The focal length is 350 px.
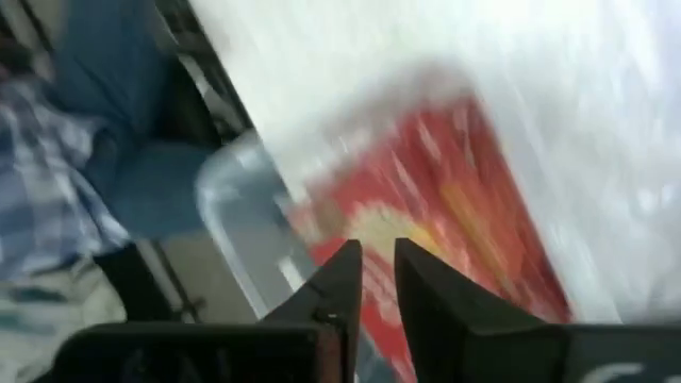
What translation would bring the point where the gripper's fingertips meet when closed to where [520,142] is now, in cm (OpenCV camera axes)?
(12.7, -5.9, 15.4)

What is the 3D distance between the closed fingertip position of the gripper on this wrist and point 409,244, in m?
0.014

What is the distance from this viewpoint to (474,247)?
20.5 cm

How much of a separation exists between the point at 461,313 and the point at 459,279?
0.052 feet

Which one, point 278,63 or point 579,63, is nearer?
point 579,63

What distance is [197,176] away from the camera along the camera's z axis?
68.8 cm

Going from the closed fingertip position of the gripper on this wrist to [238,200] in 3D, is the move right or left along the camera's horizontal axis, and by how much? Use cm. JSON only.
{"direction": "left", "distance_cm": 7.7}

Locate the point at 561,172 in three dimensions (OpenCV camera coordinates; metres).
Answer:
(0.166, -0.016, 0.258)

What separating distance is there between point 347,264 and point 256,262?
15.4cm

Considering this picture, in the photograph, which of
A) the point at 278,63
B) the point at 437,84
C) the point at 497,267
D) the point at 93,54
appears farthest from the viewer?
the point at 93,54

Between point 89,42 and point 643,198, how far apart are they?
0.814m

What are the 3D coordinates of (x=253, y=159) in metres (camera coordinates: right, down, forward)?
(-0.050, -0.020, 0.198)

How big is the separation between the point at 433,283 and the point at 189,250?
1763mm

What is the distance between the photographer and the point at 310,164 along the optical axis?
35.1cm

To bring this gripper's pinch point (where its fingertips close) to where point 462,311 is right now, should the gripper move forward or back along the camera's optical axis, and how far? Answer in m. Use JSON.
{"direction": "back", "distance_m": 0.047}

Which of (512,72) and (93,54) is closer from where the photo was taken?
(512,72)

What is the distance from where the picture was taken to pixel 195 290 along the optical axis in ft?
5.647

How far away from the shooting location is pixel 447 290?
7.0cm

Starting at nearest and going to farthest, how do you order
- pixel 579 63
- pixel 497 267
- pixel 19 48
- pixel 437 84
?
pixel 497 267
pixel 579 63
pixel 437 84
pixel 19 48

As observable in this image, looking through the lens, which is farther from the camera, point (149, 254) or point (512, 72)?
point (149, 254)

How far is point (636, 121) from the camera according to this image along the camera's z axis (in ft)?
0.753

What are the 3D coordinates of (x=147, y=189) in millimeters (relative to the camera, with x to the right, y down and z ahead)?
(-394, -10, 699)

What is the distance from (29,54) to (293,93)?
2.070m

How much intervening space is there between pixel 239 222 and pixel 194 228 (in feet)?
1.871

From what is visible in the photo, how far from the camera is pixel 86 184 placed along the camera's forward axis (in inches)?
27.25

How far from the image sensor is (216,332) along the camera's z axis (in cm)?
3.5

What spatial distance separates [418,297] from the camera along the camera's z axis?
80mm
